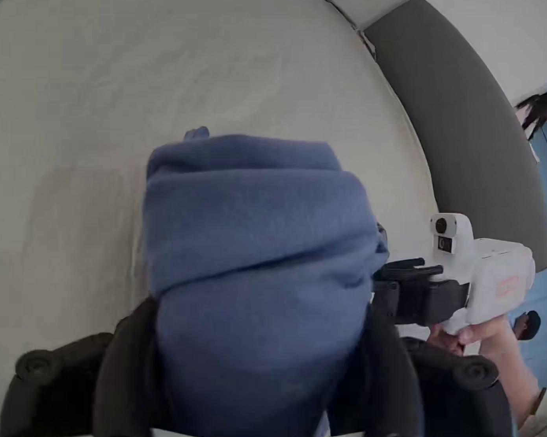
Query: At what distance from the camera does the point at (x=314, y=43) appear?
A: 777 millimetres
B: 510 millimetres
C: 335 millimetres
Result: C
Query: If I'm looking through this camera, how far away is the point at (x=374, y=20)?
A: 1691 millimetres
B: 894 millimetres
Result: B
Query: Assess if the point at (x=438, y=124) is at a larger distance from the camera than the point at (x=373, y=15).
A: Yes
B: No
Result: B
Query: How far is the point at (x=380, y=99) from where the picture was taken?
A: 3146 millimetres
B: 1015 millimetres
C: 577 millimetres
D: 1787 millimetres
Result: C
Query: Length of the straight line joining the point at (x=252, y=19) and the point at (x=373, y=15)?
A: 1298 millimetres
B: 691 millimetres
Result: A
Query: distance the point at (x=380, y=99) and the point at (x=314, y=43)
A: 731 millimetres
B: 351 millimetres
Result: B
